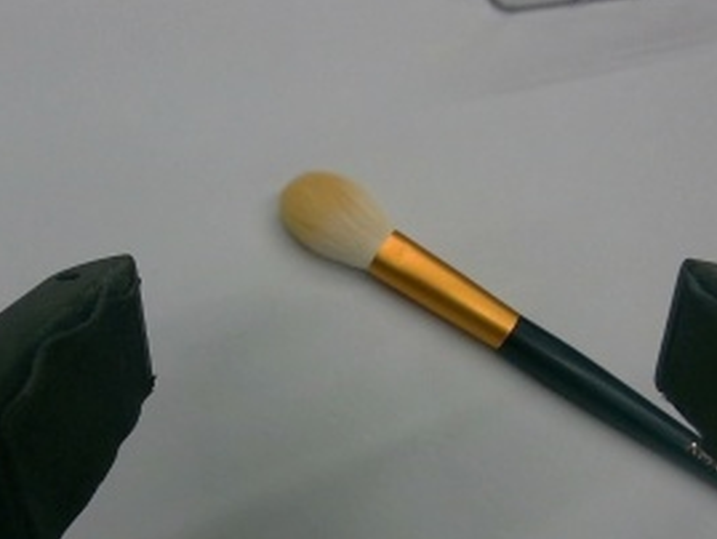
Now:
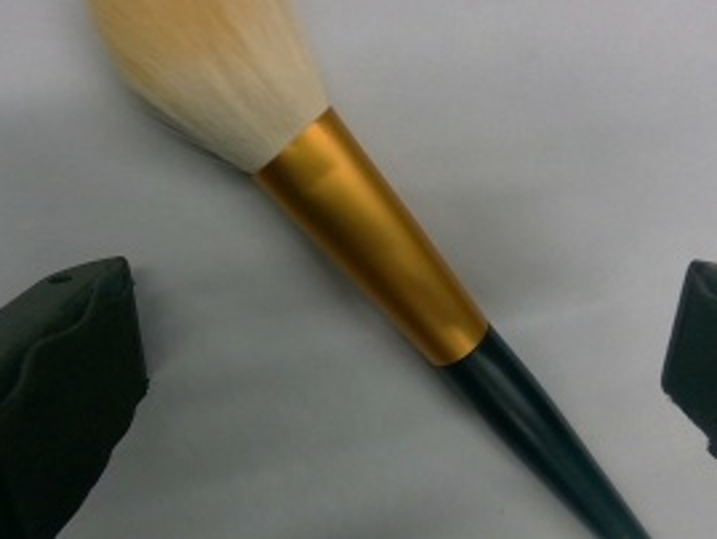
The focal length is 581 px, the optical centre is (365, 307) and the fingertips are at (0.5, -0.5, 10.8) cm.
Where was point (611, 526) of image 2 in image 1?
[672, 437]
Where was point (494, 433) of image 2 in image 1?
[546, 389]
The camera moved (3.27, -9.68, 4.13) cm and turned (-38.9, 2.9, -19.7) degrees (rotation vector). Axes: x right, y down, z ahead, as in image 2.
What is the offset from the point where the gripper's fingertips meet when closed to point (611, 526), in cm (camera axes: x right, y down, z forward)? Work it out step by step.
In image 1: (672, 437)
Lens distortion: small
With the camera's turn undone = (672, 437) rotated by (38.9, -2.9, 19.7) degrees = (650, 129)
Disparity in y = 129 - 526 = -397 px
Pixels from centre = 129 - 307 = -178 px
Depth = (focal length * move down - pixels from centre * move ahead) / disparity = (581 * (-9.68) - (-178) * 4.13) / (-397) = (-5624.08 - (-735.14)) / (-397) = -4888.94 / (-397) = 12.3 cm
Right of the camera = (x - centre x) * depth / focal length = (611 - 365) * 12.3 / 581 = 5.2 cm
Down from the camera = (y - centre y) * depth / focal length = (526 - 307) * 12.3 / 581 = 4.6 cm
Offset = (right, down, depth) - fingertips = (5.2, 4.6, 12.3) - (0.5, -0.5, 10.8) = (4.7, 5.1, 1.5) cm
Is that point where the fingertips would close? no
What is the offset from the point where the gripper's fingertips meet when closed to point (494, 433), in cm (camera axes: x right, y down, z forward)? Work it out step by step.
In image 1: (546, 389)
Lens distortion: small
With the camera's turn undone = (546, 389) rotated by (38.9, -2.9, 19.7) degrees = (564, 34)
Disparity in y = 34 - 433 = -399 px
Pixels from centre = 34 - 307 = -273 px
Depth = (focal length * move down - pixels from centre * move ahead) / disparity = (581 * (-9.68) - (-273) * 4.13) / (-399) = (-5624.08 - (-1127.49)) / (-399) = -4496.59 / (-399) = 11.3 cm
Right of the camera = (x - centre x) * depth / focal length = (494 - 365) * 11.3 / 581 = 2.5 cm
Down from the camera = (y - centre y) * depth / focal length = (433 - 307) * 11.3 / 581 = 2.5 cm
Offset = (right, down, depth) - fingertips = (2.5, 2.5, 11.3) - (0.5, -0.5, 10.8) = (2.0, 3.0, 0.5) cm
Is that point where the fingertips would close? no
